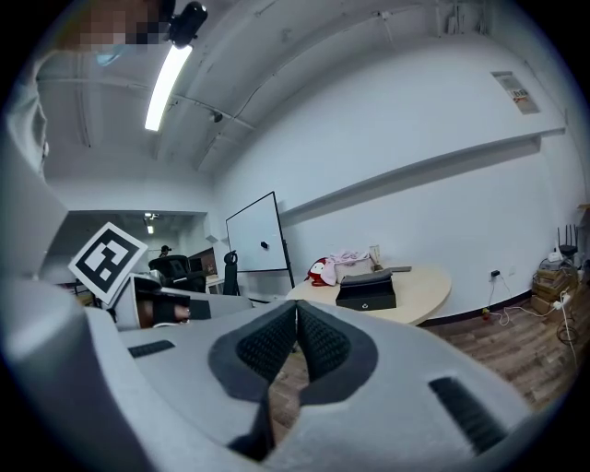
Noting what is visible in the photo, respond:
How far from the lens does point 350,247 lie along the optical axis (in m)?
1.32

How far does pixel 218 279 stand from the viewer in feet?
6.83

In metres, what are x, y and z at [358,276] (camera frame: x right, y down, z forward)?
(0.323, 0.229, 0.681)

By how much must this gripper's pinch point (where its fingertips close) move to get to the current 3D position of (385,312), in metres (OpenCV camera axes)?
(0.328, 0.234, 0.306)

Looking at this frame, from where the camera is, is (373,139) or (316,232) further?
(316,232)

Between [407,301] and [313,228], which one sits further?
[313,228]

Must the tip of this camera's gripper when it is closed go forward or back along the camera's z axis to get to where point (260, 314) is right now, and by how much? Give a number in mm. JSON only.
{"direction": "back", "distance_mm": 21}

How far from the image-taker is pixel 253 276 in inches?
89.41

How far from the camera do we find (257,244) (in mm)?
1721

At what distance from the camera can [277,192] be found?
1682 millimetres

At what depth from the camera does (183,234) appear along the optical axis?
4744 millimetres

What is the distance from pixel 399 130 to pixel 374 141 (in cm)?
23.9

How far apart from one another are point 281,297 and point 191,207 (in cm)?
252.8

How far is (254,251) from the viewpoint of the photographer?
5.779 feet

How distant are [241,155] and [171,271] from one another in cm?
223.8

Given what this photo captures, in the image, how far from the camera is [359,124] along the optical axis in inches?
41.15

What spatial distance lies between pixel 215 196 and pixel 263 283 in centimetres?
221.8

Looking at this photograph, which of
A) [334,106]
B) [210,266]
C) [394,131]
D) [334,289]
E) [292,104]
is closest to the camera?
[334,289]

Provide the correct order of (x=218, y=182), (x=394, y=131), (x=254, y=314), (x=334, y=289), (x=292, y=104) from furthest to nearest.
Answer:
(x=218, y=182) → (x=292, y=104) → (x=394, y=131) → (x=334, y=289) → (x=254, y=314)

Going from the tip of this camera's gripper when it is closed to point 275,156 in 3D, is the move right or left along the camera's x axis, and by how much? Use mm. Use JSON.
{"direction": "left", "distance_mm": 278}

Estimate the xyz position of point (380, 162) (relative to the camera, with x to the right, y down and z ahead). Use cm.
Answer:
(69.4, -58.2, 98.6)

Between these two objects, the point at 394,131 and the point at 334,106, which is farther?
the point at 334,106

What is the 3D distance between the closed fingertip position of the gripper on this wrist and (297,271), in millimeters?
1677

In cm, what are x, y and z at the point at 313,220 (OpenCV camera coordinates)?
(19.3, -13.4, 155.2)

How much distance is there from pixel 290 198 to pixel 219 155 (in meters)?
2.20

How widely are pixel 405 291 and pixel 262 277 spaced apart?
1975mm

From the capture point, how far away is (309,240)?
160.3cm
